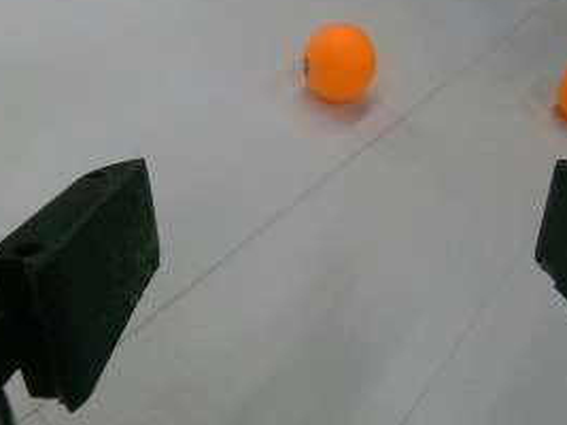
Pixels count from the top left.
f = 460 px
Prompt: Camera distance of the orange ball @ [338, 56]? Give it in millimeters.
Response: 234

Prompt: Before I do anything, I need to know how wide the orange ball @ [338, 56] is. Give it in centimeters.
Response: 3.7

